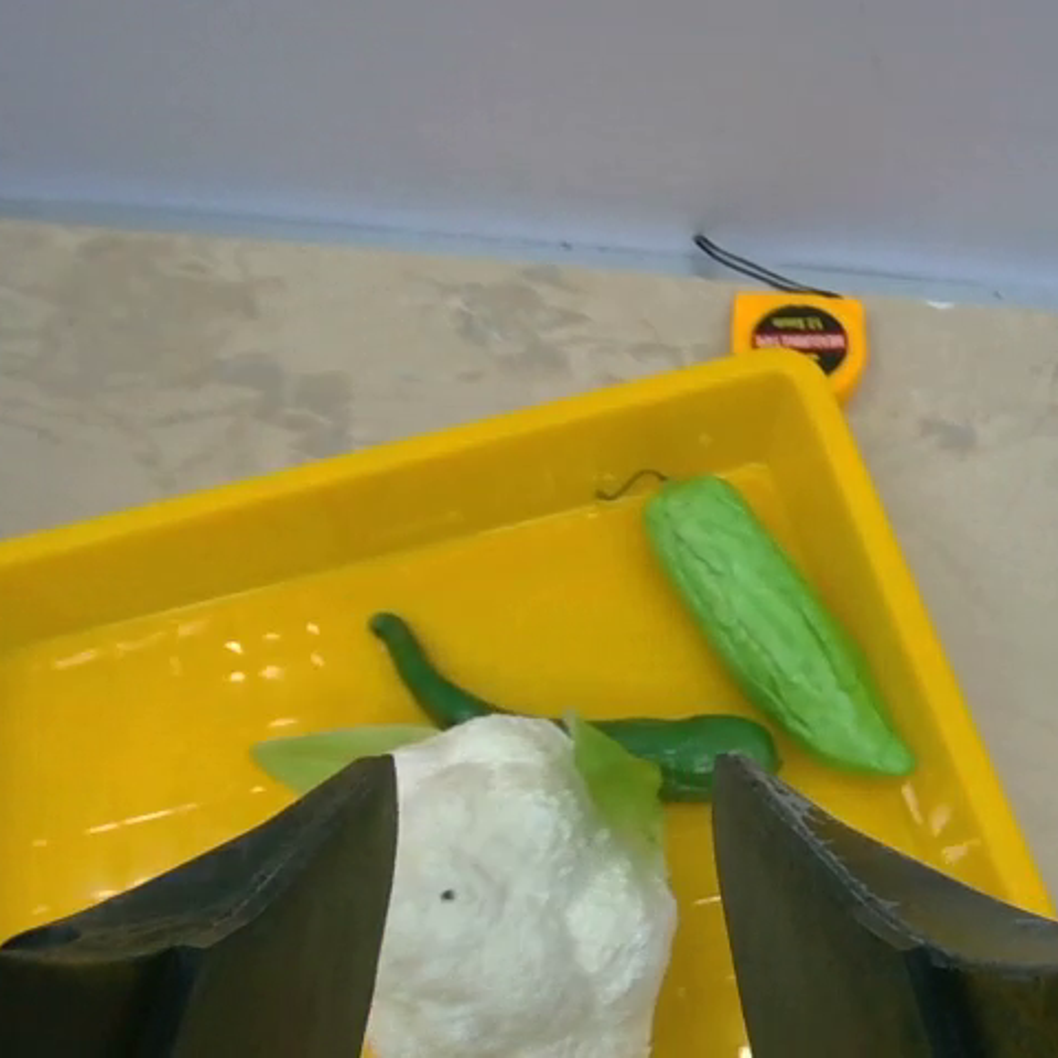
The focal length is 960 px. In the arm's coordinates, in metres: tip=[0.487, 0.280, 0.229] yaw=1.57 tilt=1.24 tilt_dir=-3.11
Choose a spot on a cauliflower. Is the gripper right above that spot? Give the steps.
Cauliflower: at (519, 882)
Spot straight below the gripper: (607, 902)
Offset right in the image ≈ -0.023 m
Offset up in the image ≈ 0.005 m
Image right, in the arm's axes = (cos(yaw), sin(yaw)) = (cos(1.57), sin(1.57)) = (0.001, 1.000)
Image up, in the arm's axes = (-sin(yaw), cos(yaw)) = (-1.000, 0.001)
Move = offset right × image right + offset up × image up = -0.023 × (0.001, 1.000) + 0.005 × (-1.000, 0.001) = (-0.005, -0.023) m
New position = tip + move = (0.487, 0.280) + (-0.005, -0.023) = (0.482, 0.257) m
Length of the move = √((-0.005)² + (-0.023)²) = 0.024 m
Lined up (within 0.02 m)? 0.024 ≥ 0.02, so no
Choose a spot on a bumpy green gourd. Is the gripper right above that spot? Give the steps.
Bumpy green gourd: at (772, 624)
Spot straight below the gripper: (607, 902)
Offset right in the image ≈ 0.057 m
Offset up in the image ≈ 0.092 m
Image right, in the arm's axes = (cos(yaw), sin(yaw)) = (cos(1.57), sin(1.57)) = (0.001, 1.000)
Image up, in the arm's axes = (-sin(yaw), cos(yaw)) = (-1.000, 0.001)
Move = offset right × image right + offset up × image up = 0.057 × (0.001, 1.000) + 0.092 × (-1.000, 0.001) = (-0.092, 0.057) m
New position = tip + move = (0.487, 0.280) + (-0.092, 0.057) = (0.395, 0.337) m
Length of the move = √((-0.092)² + 0.057²) = 0.108 m
Lined up (within 0.02 m)? 0.108 ≥ 0.02, so no
